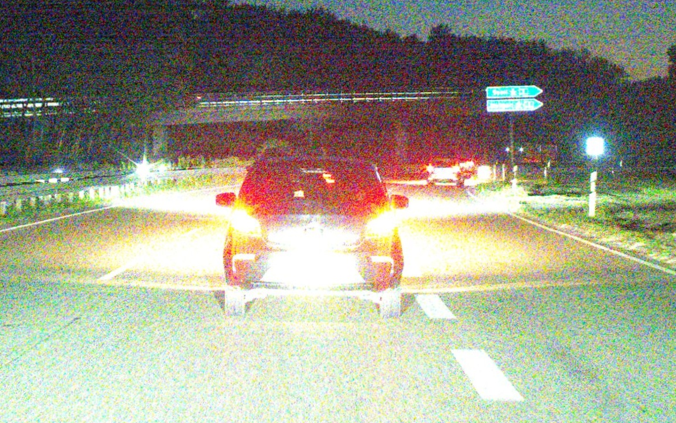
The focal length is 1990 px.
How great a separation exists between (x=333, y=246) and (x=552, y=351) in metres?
2.25

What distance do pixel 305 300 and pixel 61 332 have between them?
2.07 metres

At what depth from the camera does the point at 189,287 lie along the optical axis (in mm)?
22121

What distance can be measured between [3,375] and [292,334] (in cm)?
379

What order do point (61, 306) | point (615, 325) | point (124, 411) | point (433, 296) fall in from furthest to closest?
1. point (433, 296)
2. point (61, 306)
3. point (615, 325)
4. point (124, 411)

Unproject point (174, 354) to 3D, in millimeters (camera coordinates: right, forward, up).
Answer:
(-1227, 14952, -1068)

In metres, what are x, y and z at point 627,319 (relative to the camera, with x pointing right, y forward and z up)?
(2.68, 18.54, -0.99)

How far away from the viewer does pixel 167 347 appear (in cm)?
1544

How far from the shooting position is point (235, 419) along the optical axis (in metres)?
11.3

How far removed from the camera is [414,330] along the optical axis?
17091mm

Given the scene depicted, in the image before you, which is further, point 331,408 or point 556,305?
point 556,305

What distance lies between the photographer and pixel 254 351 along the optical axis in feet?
49.9

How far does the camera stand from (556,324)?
1788 cm

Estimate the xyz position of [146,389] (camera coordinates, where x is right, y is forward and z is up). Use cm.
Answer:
(-121, 1261, -112)

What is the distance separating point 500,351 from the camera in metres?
15.4

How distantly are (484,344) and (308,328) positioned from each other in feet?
6.33

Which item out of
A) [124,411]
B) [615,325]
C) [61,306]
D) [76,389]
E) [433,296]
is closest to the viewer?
[124,411]

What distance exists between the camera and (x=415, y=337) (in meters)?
16.5

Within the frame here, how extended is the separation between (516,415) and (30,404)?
2905 millimetres

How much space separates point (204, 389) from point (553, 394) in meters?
2.23

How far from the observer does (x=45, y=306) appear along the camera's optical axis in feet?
62.9

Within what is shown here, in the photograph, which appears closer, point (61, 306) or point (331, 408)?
point (331, 408)

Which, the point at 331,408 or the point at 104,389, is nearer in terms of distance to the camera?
the point at 331,408
